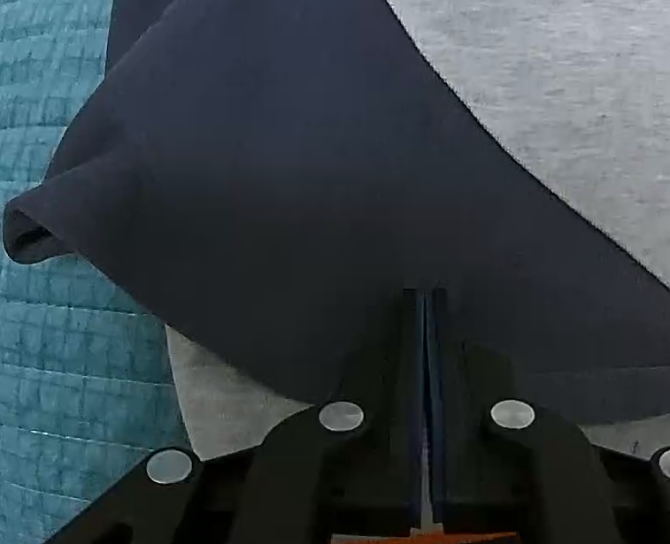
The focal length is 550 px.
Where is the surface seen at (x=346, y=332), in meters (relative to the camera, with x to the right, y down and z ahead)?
(0.002, 0.013, 0.119)

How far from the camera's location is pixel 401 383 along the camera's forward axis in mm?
90

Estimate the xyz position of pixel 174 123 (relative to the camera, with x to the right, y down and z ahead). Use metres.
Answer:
(-0.039, -0.034, 0.123)

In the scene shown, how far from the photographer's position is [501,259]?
0.118 metres

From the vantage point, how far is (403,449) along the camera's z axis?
77 millimetres

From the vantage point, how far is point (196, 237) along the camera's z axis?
0.122m

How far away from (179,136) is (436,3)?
7.5 centimetres

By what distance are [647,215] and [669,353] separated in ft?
0.115

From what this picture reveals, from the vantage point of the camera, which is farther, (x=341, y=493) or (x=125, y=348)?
(x=125, y=348)

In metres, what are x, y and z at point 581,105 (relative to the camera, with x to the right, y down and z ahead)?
(0.062, -0.041, 0.123)

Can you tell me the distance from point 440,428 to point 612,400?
54 mm

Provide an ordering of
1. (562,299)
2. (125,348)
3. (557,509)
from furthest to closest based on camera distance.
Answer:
(125,348) → (562,299) → (557,509)

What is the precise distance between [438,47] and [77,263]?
0.117 metres

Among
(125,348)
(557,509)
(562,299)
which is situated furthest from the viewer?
(125,348)

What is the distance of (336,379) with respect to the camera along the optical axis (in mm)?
119

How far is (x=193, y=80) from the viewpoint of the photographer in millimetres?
124

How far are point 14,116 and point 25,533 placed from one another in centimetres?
13.4

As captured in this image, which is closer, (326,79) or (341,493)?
(341,493)

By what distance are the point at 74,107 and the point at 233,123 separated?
7.1 centimetres

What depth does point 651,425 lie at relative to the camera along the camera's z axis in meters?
0.110

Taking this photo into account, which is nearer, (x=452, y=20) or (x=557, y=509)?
(x=557, y=509)

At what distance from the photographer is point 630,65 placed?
12.2 cm

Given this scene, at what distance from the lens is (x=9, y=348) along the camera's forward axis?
14.4cm
